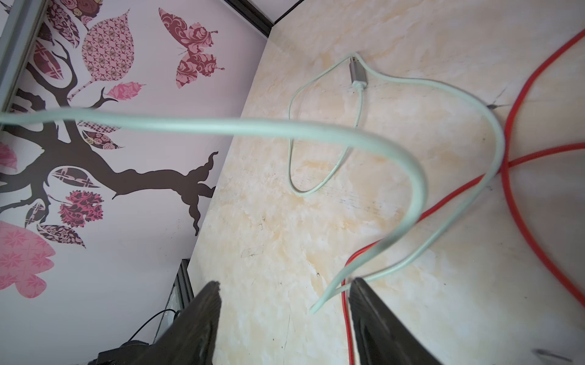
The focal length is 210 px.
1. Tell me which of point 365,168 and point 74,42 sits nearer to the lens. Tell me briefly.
Point 365,168, I think.
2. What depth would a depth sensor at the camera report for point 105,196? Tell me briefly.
Point 105,196 sits about 515 mm away.
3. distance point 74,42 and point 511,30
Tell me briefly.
I'd say 714 mm.
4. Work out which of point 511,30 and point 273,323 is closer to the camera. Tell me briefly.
Point 511,30, by the look of it.
